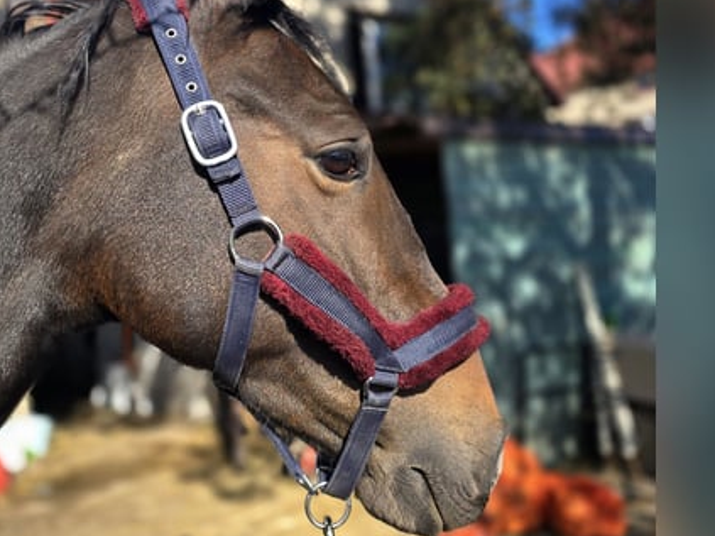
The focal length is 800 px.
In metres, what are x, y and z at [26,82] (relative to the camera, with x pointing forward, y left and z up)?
(1.55, 0.67, 0.37)

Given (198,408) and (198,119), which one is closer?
(198,119)

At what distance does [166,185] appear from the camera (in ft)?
5.00

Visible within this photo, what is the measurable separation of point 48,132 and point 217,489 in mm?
6249

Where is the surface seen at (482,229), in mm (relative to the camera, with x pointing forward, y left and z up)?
(7517, -1140, 367)

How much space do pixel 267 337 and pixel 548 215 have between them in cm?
686

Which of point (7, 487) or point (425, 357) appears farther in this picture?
point (7, 487)

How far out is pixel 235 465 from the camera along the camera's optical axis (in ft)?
25.8

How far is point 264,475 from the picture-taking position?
7.69 m

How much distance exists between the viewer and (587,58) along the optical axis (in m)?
8.65

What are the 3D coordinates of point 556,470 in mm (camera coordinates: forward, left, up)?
(7447, -1760, -1798)

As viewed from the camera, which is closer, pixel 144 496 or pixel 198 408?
pixel 144 496

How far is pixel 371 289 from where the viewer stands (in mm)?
1626

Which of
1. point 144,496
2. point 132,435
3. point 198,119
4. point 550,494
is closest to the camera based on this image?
point 198,119

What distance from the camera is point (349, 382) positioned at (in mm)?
1620

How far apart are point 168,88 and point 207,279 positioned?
38 centimetres

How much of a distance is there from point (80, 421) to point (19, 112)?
919 cm

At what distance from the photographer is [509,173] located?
7.77 meters

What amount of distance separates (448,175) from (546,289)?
1.62 meters

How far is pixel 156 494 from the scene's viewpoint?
23.6 feet

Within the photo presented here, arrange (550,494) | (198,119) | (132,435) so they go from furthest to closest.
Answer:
(132,435) > (550,494) > (198,119)

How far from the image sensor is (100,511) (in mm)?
6747

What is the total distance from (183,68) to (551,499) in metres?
5.22
